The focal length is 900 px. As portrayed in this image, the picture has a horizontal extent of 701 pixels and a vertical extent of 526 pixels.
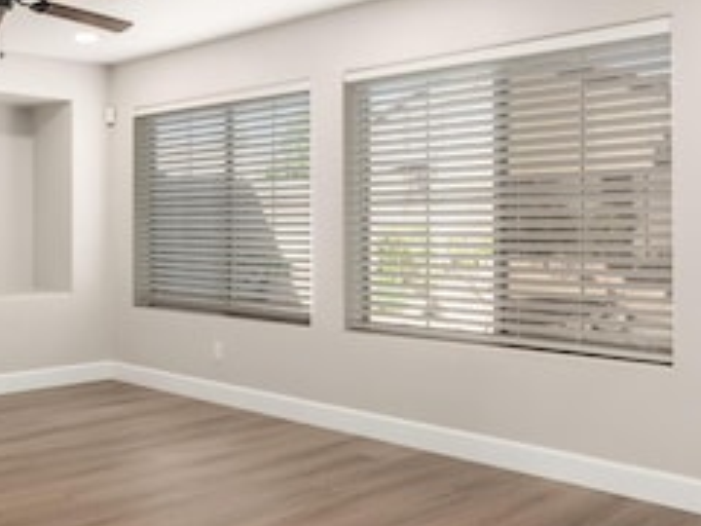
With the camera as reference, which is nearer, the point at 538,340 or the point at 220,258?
the point at 538,340

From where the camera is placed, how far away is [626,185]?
4545 millimetres

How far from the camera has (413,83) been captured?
541cm

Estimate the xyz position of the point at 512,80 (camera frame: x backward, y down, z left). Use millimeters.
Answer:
(-4959, -980, -835)

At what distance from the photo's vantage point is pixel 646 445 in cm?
448

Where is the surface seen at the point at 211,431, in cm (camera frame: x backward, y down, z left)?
(-559, 104, 88)

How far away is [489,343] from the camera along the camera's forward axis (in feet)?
16.6

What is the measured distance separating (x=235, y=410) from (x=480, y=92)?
2707mm

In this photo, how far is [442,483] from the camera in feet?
15.2

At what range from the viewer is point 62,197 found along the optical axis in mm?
7115

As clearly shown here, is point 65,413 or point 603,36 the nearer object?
point 603,36

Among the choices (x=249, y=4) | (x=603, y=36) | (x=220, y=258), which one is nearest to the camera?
(x=603, y=36)

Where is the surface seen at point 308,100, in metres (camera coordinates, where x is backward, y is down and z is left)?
(-5.97, -1.08, 0.30)

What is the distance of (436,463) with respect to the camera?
5007 mm

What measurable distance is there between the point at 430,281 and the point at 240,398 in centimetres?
177

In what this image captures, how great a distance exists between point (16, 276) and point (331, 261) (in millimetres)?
3134

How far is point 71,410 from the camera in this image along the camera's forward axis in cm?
606

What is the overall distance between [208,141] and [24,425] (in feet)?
8.06

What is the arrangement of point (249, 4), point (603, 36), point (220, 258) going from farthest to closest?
point (220, 258)
point (249, 4)
point (603, 36)

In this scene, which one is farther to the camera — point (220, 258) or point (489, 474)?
point (220, 258)

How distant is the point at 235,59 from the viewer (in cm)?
629

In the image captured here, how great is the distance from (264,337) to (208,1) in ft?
7.44

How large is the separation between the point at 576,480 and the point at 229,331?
266 centimetres
